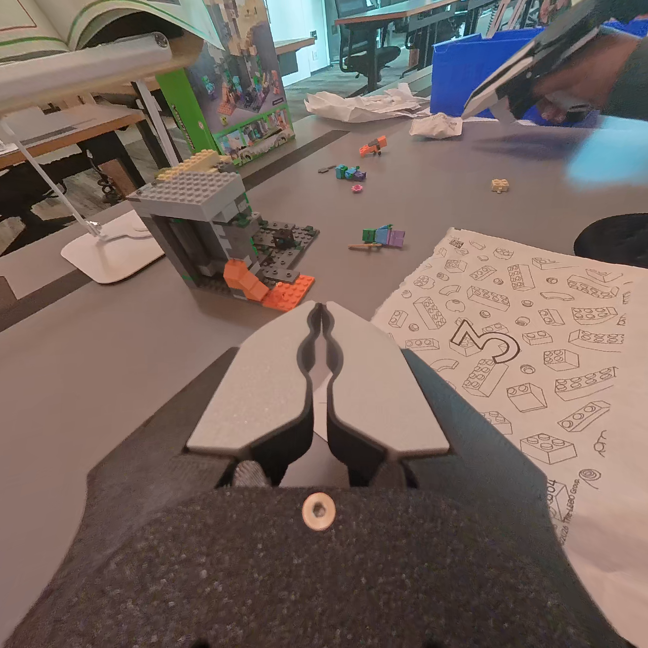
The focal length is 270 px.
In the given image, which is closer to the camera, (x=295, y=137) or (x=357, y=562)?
(x=357, y=562)

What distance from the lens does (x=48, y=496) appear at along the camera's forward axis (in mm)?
169

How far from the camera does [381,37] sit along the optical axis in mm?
2938

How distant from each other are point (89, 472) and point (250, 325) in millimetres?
143

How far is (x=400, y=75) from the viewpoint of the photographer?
3.74m

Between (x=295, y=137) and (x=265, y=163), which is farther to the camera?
(x=295, y=137)

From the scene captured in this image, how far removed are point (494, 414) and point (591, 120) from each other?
22.37 inches

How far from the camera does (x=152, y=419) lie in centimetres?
6.9

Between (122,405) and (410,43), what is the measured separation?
490.0cm

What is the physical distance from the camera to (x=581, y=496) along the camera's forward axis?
0.347 ft

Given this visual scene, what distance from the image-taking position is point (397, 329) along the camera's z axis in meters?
0.21

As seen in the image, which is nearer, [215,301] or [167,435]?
[167,435]

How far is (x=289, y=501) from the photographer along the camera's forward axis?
0.05 meters

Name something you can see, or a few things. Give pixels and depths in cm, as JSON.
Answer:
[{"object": "grey tabletop", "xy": [438, 210], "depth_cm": 32.1}]

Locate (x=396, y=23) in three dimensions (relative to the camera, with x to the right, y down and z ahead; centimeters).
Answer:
(63.4, -264.2, 239.2)

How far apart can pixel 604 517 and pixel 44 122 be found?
2.16 metres

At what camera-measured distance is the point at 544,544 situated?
1.93 inches

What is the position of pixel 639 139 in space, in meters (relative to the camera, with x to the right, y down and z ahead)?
(0.427, -0.249, 0.368)
